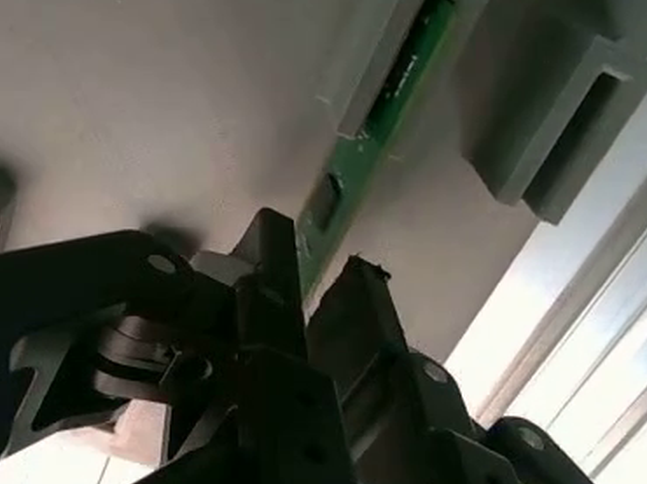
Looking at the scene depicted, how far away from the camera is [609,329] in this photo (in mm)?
196

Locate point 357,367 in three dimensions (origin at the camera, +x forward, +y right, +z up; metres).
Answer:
(0.130, 0.006, -0.024)

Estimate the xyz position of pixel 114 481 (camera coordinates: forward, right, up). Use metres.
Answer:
(0.217, -0.069, -0.079)

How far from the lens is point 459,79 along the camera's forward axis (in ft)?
0.517

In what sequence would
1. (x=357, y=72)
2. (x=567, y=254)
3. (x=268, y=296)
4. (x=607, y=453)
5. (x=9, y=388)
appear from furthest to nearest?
(x=607, y=453)
(x=567, y=254)
(x=357, y=72)
(x=268, y=296)
(x=9, y=388)

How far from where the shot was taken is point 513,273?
0.614 feet

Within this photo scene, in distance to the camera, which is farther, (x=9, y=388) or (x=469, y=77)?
(x=469, y=77)

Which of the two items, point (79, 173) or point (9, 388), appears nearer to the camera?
point (9, 388)

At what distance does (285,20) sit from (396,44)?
1.17 inches

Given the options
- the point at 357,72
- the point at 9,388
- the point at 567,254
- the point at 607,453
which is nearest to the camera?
the point at 9,388

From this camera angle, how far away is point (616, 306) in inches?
7.59

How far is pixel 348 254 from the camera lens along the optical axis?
17.5 centimetres

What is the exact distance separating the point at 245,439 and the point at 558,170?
93mm

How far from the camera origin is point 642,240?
0.184 meters

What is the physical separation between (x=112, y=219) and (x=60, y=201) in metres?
0.013

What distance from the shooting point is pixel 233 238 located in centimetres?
17.2

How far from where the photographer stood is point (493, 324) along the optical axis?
7.64 inches

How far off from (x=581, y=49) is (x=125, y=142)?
0.098 m

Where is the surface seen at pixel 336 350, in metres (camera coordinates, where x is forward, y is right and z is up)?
(0.141, 0.003, -0.022)

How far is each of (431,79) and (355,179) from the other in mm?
25

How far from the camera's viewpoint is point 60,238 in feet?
0.556
